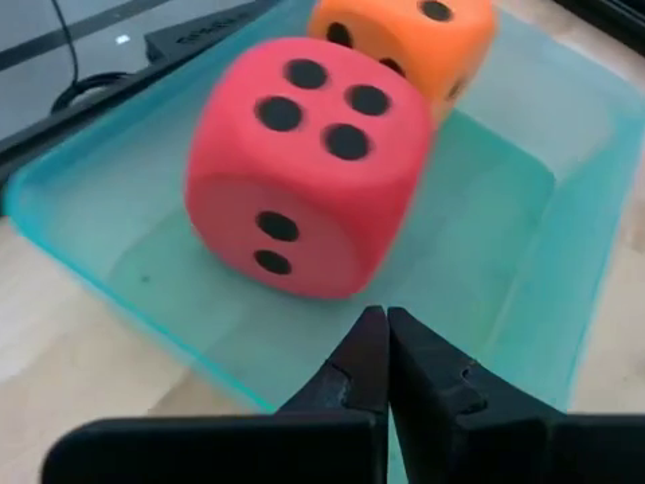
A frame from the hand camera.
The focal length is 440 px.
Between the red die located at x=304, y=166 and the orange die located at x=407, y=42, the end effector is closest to the red die.
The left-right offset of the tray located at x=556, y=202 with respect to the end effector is 12.3 cm right.
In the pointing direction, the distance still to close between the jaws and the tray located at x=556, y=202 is 17.2 cm.
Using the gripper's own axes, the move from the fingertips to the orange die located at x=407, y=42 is 1.7 cm right, 7.5 cm up and 11.4 cm forward.
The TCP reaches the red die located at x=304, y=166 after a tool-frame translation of 2.3 cm left, 3.3 cm up and 4.0 cm forward.
